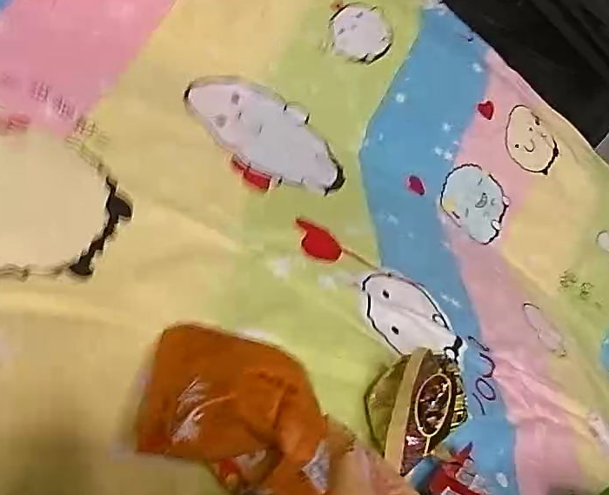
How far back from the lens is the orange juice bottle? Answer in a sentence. I can't tell, because I don't see any orange juice bottle.
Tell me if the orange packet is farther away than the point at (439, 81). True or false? false
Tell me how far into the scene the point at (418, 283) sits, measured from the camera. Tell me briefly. The camera depth at the point at (418, 283) is 432 millimeters.
